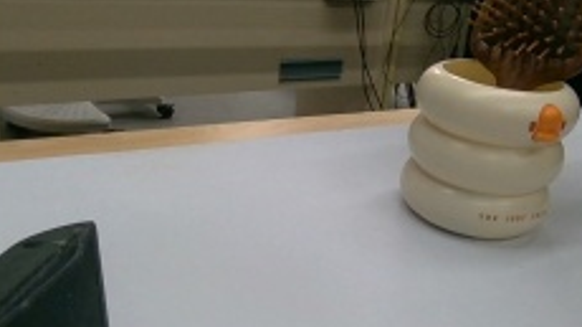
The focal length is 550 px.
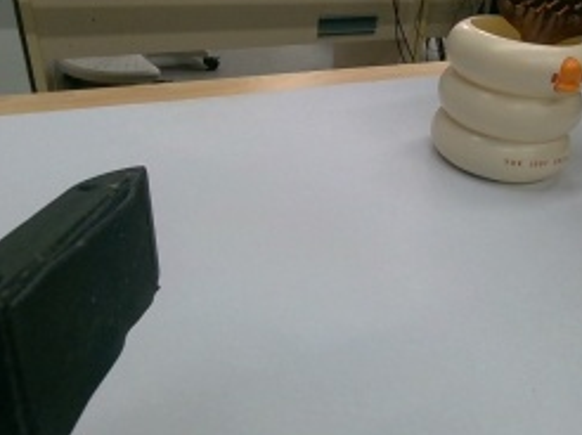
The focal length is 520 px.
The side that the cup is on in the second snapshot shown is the right.
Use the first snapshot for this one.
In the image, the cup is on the right.
